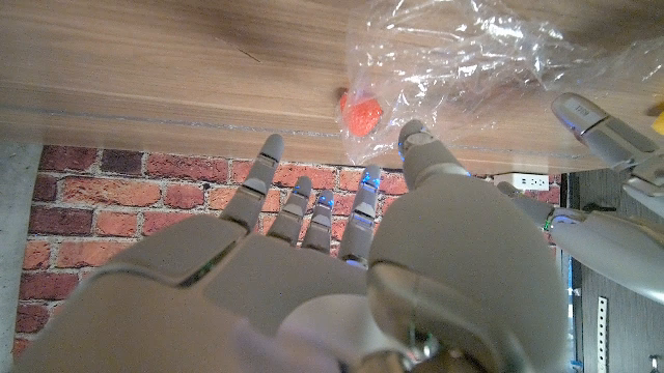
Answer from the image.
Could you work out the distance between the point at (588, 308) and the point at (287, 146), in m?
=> It comes to 2.229 m.
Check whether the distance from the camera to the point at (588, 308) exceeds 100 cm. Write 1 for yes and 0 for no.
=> 1
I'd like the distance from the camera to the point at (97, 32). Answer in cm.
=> I'd estimate 17.2 cm.
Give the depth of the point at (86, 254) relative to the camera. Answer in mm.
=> About 543 mm from the camera.
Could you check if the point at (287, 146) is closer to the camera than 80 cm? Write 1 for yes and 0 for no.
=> 1
